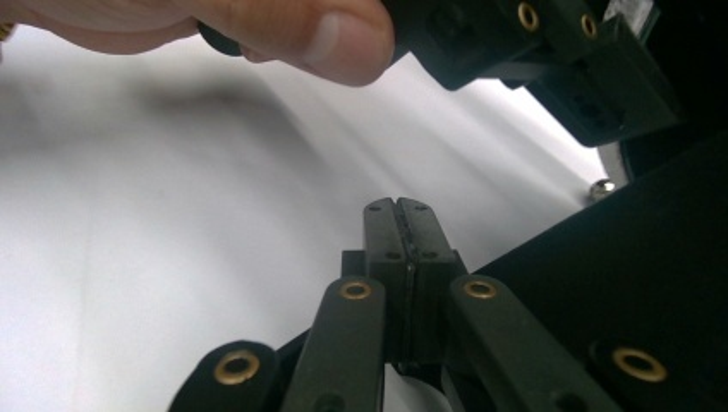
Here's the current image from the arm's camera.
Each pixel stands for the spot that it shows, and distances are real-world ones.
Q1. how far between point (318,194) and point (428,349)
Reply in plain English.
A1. Estimated: 0.079 m.

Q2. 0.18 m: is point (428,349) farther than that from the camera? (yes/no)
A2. No

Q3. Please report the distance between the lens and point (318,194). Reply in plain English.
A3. Roughly 0.142 m.

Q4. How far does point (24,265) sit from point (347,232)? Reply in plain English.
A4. roughly 0.100 m

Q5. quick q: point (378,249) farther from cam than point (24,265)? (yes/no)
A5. No

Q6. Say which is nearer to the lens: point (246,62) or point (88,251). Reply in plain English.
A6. Closer: point (88,251)

